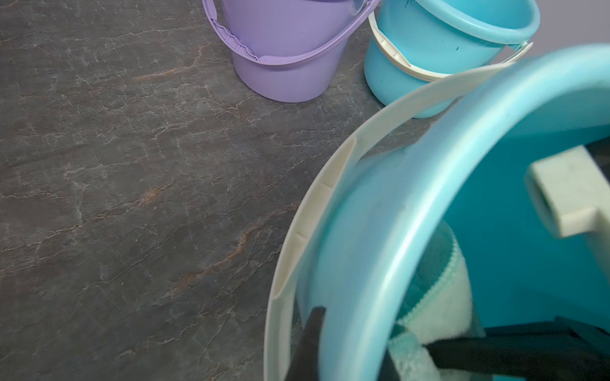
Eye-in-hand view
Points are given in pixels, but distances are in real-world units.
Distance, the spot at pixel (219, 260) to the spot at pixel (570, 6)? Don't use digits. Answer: Seventy-five centimetres
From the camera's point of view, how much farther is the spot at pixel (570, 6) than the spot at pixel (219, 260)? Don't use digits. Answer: Fourteen centimetres
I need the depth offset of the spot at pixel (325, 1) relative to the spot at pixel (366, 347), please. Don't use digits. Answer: Nineteen centimetres
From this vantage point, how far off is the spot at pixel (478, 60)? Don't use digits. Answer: Thirty centimetres
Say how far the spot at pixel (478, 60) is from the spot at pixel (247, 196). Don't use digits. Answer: Thirty-three centimetres
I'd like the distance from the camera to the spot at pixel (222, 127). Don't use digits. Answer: Thirty-seven centimetres
